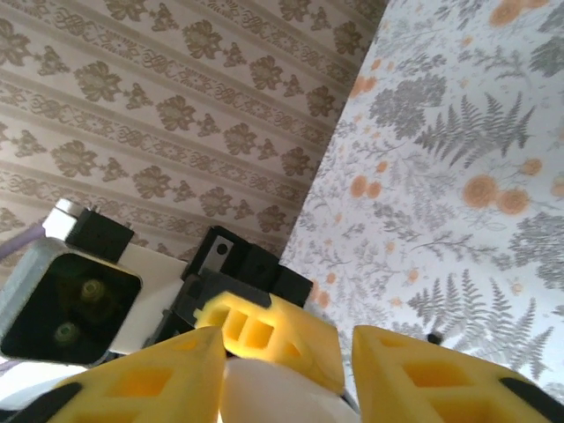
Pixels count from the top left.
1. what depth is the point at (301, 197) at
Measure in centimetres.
80.9cm
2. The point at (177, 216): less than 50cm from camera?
no
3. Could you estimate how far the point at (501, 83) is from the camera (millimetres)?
411mm
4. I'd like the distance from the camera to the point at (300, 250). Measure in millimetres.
690mm
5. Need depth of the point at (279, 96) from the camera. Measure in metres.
0.714m
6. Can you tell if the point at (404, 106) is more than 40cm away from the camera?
yes
